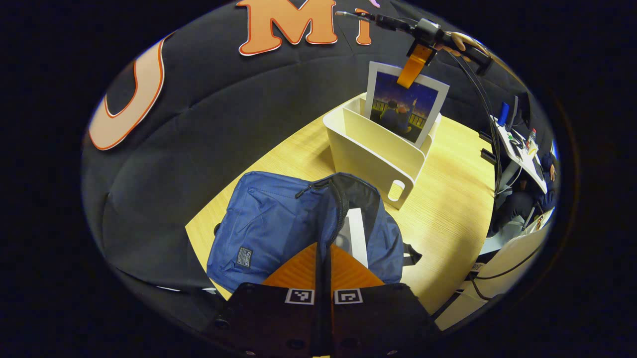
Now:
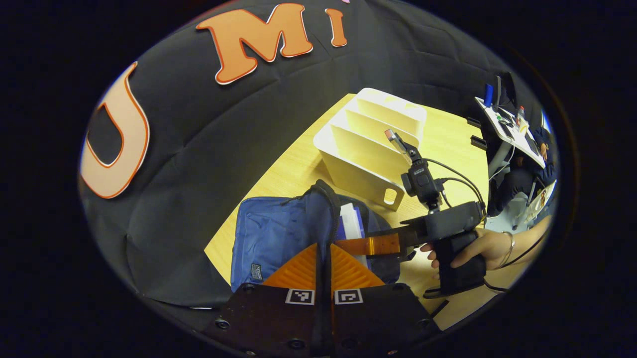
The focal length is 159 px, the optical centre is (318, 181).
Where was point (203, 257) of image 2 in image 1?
[181, 233]
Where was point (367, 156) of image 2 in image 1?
[377, 142]
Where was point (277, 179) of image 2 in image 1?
[277, 161]
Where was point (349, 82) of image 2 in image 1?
[366, 80]
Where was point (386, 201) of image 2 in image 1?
[390, 196]
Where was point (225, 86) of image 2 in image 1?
[246, 57]
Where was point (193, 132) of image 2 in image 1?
[203, 95]
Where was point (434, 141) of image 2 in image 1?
[445, 148]
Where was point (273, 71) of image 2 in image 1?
[295, 54]
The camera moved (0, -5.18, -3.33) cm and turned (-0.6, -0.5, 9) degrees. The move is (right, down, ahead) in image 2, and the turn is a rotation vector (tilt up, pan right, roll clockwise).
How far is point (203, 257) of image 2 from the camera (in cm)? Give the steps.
Same point in image 1: (181, 233)
Lens distortion: too large to triangulate
Depth ≈ 45.3 cm
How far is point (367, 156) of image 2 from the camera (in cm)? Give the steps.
Same point in image 1: (377, 142)
Lens distortion: too large to triangulate
Depth ≈ 41.1 cm
